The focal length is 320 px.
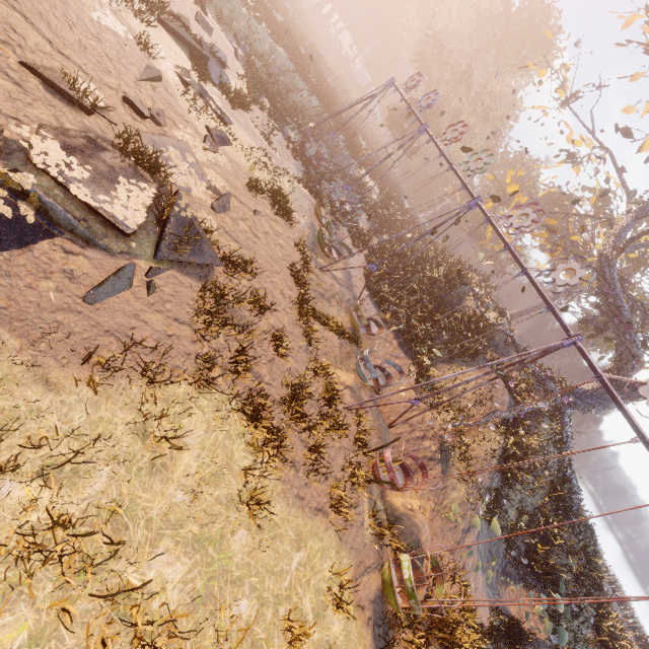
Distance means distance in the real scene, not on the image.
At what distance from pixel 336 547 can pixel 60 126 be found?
1010cm

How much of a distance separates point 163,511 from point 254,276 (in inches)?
225

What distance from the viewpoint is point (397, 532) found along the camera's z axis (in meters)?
9.09

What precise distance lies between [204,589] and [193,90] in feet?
46.7

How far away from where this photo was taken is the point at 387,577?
279 inches

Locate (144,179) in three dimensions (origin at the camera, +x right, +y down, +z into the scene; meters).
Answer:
(-3.98, -3.20, 7.18)

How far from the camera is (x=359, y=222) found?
2358cm

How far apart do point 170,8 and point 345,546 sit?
20162 millimetres

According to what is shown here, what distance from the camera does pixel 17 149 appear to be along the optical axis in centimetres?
534

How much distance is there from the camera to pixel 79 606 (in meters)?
3.53

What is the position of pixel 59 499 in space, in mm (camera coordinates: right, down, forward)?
(-3100, 2045, 3793)

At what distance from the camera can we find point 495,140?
1981 inches

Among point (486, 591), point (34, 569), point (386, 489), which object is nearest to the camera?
point (34, 569)

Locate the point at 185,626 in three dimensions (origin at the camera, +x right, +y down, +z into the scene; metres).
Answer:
(-1.80, 3.90, 4.19)

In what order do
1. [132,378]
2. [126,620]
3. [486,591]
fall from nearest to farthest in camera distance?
[126,620], [132,378], [486,591]

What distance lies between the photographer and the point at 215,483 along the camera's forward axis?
5414mm

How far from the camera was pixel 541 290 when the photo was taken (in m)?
9.02

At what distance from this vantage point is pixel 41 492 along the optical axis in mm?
3703

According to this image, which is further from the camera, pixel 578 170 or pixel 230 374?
pixel 578 170

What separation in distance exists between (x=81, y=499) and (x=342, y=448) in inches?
233

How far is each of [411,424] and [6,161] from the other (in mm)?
13649

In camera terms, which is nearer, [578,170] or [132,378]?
[132,378]

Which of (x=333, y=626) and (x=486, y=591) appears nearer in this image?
(x=333, y=626)
